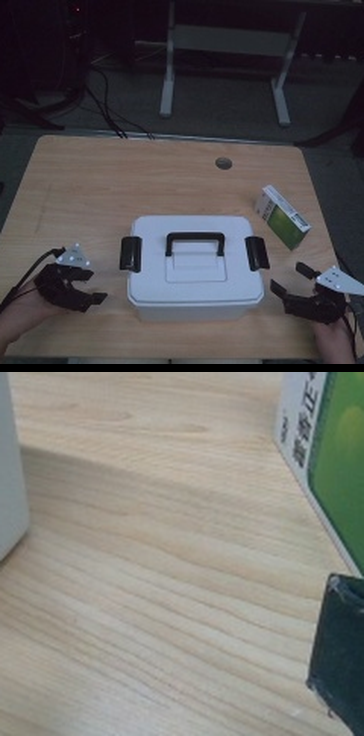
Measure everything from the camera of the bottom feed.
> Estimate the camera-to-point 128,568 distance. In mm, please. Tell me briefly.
Close to 203 mm.
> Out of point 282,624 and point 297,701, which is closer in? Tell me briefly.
Point 297,701 is closer to the camera.
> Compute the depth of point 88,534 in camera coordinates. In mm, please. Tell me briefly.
I'd estimate 219 mm.
